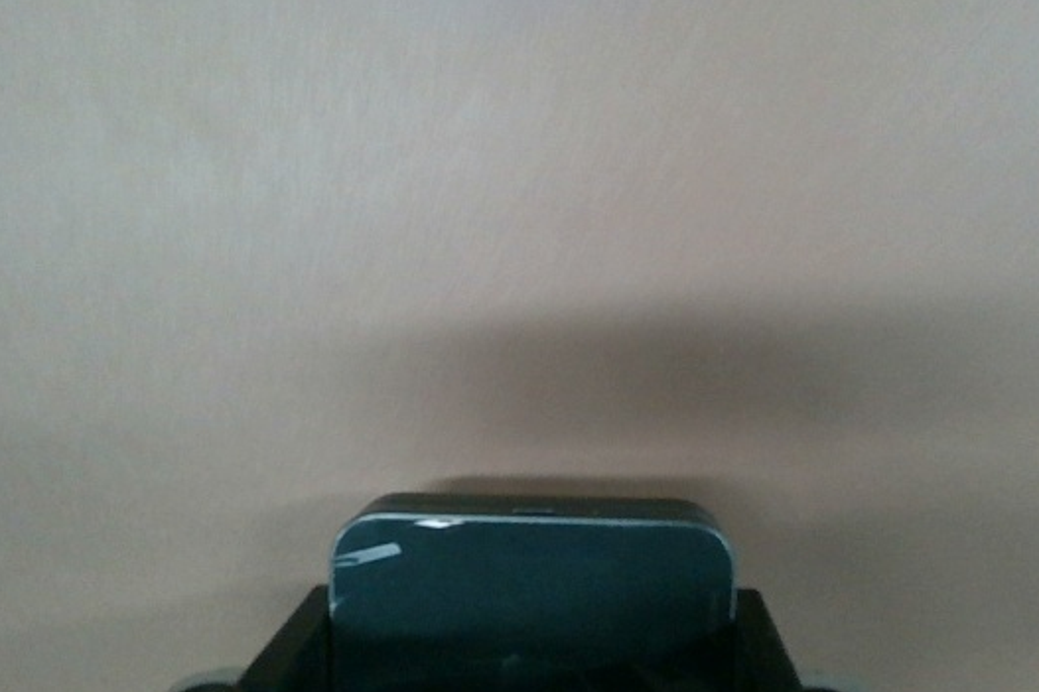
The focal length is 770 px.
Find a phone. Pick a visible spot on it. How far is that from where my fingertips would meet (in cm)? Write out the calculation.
Where the fingertips would meet: at (542, 619), depth ~ 16.4 cm
Phone: at (533, 663), depth ~ 13.5 cm
Ahead = object depth - fingertip depth = 13.5 - 16.4 = -2.9 cm
Right of the fingertips ~ 0.0 cm
Down from the fingertips ~ -0.3 cm
Total distance = sqrt(ahead**2 + right**2 + down**2) = sqrt((-2.9)**2 + 0.0**2 + (-0.3)**2) = 2.9 cm
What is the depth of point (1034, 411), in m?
0.175
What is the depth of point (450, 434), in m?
0.169
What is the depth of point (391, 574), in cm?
13.4
